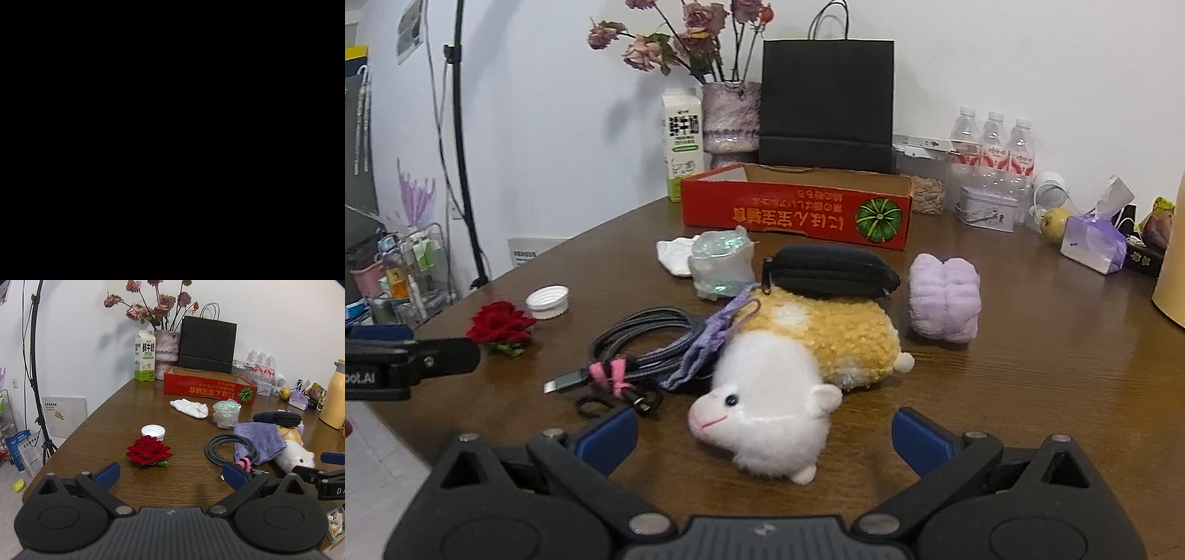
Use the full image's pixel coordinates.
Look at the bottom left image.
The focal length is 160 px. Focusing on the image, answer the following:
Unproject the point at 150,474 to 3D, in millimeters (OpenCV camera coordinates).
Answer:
(-29, 69, 207)

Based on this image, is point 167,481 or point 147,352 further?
point 147,352

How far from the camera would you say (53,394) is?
901 mm

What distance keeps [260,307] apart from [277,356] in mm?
315

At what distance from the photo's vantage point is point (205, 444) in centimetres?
28.2

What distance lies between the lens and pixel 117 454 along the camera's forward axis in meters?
0.238

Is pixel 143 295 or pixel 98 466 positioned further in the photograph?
pixel 143 295

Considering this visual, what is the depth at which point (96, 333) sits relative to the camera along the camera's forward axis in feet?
2.427

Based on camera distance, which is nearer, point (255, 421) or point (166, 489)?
point (166, 489)

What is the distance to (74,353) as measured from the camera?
0.787 metres

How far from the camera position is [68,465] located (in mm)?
199

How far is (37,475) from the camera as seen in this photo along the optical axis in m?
0.167

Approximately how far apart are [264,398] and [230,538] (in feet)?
2.503

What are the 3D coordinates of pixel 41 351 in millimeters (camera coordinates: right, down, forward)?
(-900, -501, 757)

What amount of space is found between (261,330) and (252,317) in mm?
89

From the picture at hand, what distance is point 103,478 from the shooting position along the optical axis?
0.106m

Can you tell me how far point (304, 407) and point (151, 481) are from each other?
2.611 feet

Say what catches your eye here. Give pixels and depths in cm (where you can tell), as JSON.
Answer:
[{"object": "black paper bag", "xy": [206, 344], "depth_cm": 66.7}, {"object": "white cloth", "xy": [189, 408], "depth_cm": 40.0}, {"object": "red rose", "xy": [148, 450], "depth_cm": 20.8}, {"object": "milk carton", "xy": [145, 356], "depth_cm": 65.2}, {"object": "white cap", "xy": [153, 431], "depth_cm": 27.8}, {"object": "yellow thermos", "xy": [333, 394]}]
